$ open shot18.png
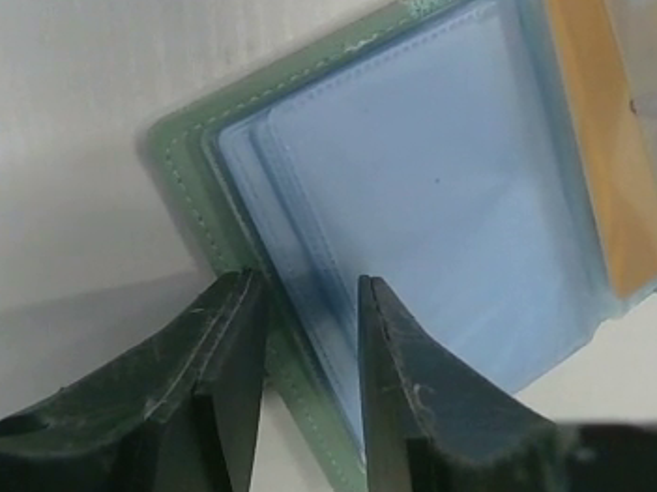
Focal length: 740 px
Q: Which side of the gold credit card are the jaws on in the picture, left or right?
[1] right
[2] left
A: 2
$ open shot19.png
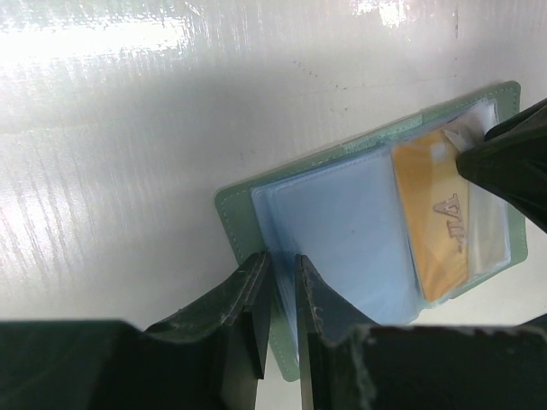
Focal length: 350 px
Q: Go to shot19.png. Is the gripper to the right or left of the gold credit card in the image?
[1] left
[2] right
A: 1
